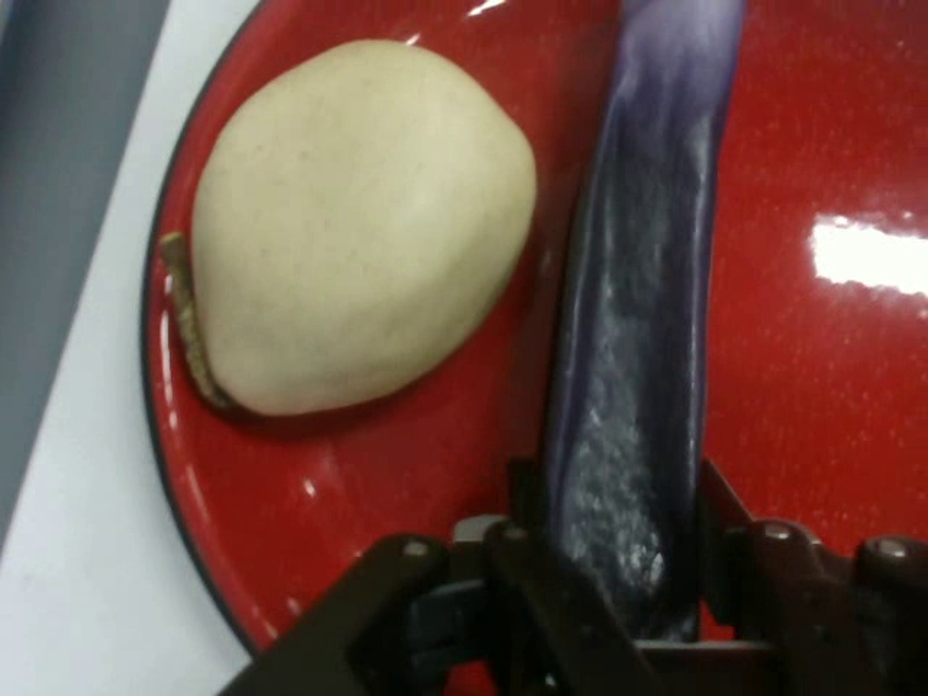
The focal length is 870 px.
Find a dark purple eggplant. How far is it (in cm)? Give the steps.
Location: (627, 406)
Edge pixels: (562, 309), (705, 320)
Size in the image = √((705 - 562)² + (320 - 309)²) = 143 px
True size ≈ 2.9 cm
Distance from the camera = focal length · true size / size in the image = 870 · 2.9 / 143 = 17.6 cm
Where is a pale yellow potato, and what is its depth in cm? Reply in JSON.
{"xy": [366, 195], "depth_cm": 17.8}
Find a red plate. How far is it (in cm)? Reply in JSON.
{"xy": [819, 282], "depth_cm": 22.6}
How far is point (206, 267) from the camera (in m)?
0.190
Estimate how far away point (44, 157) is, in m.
0.267
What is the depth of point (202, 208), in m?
0.190
